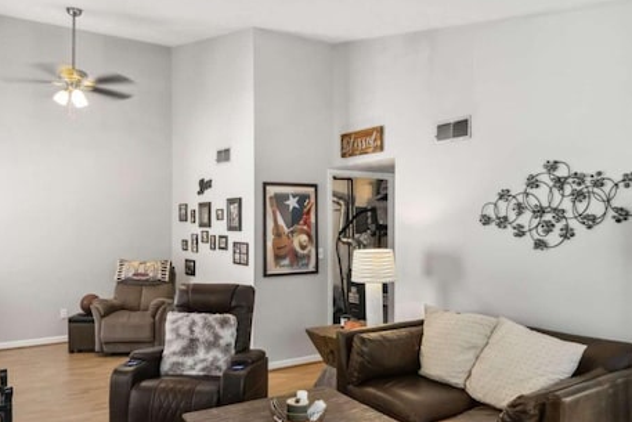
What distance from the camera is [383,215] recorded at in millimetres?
6412

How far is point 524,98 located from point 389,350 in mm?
2027

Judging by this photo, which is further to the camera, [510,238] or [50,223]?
[50,223]

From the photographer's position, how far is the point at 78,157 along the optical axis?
633 cm

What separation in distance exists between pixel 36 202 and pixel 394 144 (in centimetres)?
421

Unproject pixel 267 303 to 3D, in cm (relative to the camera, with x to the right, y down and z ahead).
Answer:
(-49, 94, 522)

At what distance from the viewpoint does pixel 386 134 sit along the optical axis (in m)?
4.97

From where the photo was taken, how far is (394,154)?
15.9 ft

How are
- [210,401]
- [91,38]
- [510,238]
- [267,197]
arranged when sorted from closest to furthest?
[210,401] → [510,238] → [267,197] → [91,38]

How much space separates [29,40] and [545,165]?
18.5 feet

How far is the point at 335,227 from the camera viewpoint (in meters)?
6.33

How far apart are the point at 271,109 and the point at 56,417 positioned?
331 centimetres

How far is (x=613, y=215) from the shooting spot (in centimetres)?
328

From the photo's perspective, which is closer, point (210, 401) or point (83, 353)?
point (210, 401)

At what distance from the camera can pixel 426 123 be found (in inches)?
180

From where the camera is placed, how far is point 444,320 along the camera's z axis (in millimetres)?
3649

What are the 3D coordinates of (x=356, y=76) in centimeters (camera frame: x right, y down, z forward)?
(41, -137, 543)

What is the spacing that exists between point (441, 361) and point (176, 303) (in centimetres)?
197

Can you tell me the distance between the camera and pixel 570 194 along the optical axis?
11.5ft

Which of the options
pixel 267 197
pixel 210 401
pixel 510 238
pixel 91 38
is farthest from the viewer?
pixel 91 38

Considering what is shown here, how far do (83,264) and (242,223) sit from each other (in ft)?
7.85

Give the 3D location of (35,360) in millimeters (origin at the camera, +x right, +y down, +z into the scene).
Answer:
(-2962, 1577, 5390)

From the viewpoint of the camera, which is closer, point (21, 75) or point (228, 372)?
point (228, 372)
